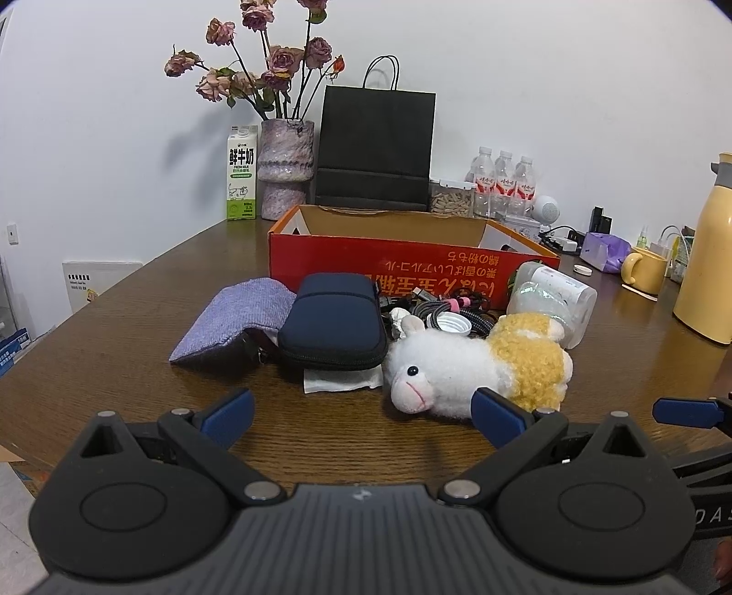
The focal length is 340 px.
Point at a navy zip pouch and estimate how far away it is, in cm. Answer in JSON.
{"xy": [334, 327], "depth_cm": 23.5}
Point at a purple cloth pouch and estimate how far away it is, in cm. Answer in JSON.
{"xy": [260, 304], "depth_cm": 24.5}
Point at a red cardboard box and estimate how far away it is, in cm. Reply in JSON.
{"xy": [405, 251], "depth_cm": 34.4}
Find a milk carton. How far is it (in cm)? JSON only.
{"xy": [242, 141], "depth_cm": 71.8}
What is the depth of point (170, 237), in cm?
90.7
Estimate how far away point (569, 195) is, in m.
0.852
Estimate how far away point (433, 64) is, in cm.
72.0
